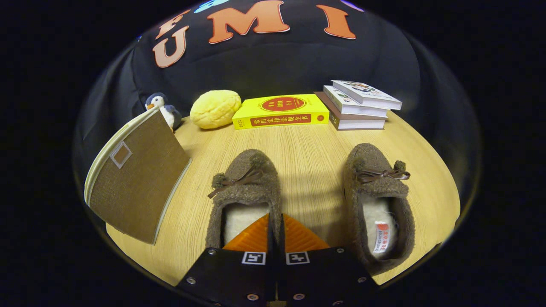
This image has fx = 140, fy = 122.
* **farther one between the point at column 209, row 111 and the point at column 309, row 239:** point at column 209, row 111
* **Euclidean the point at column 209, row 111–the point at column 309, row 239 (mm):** 391
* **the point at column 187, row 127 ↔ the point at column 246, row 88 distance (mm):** 331
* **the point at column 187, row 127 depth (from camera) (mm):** 461
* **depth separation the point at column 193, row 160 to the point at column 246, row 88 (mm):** 261
